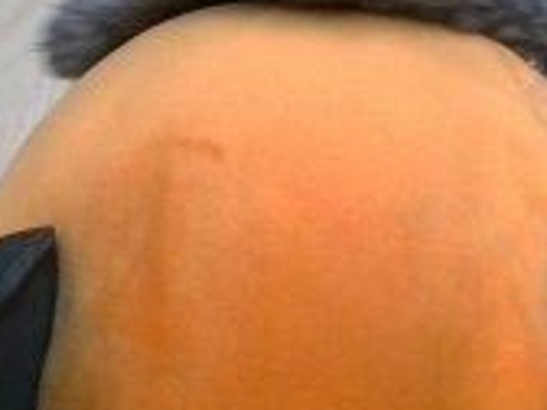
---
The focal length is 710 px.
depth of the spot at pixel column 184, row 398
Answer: Seen from the camera, the spot at pixel column 184, row 398 lies at a depth of 3.1 inches.
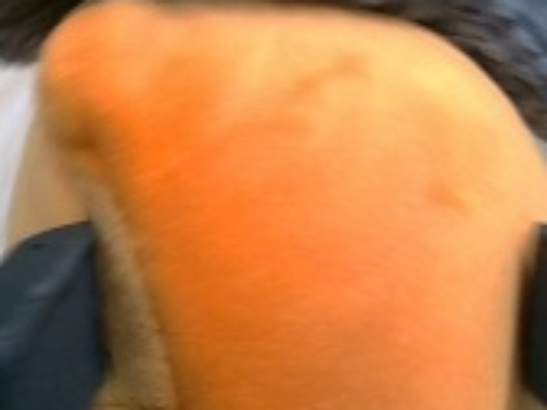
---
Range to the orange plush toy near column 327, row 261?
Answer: Relative to the camera, the orange plush toy near column 327, row 261 sits at a depth of 3.3 inches.
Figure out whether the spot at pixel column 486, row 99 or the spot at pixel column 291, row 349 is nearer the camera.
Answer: The spot at pixel column 291, row 349 and the spot at pixel column 486, row 99 differ in depth, and the closer of them is the spot at pixel column 291, row 349.
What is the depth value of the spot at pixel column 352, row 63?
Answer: The depth of the spot at pixel column 352, row 63 is 3.8 inches.
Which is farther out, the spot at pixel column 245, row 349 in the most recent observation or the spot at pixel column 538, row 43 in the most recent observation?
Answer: When the spot at pixel column 245, row 349 in the most recent observation and the spot at pixel column 538, row 43 in the most recent observation are compared by camera distance, the farther is the spot at pixel column 538, row 43 in the most recent observation.
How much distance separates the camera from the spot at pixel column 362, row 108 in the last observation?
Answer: From where the picture was taken, the spot at pixel column 362, row 108 in the last observation is about 3.6 inches away.
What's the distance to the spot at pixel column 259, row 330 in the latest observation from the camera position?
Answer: The depth of the spot at pixel column 259, row 330 in the latest observation is 3.2 inches.
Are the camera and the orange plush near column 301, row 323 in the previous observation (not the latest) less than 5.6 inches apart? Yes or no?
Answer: yes
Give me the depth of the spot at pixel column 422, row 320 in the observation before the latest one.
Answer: The spot at pixel column 422, row 320 in the observation before the latest one sits 3.2 inches from the camera.
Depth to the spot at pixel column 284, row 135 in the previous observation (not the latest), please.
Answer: The distance between the camera and the spot at pixel column 284, row 135 in the previous observation (not the latest) comes out to 3.4 inches.
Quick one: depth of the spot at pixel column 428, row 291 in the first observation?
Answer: Measured from the camera, the spot at pixel column 428, row 291 in the first observation is 3.2 inches away.
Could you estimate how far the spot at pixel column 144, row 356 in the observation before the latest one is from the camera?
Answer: Measured from the camera, the spot at pixel column 144, row 356 in the observation before the latest one is 3.1 inches away.
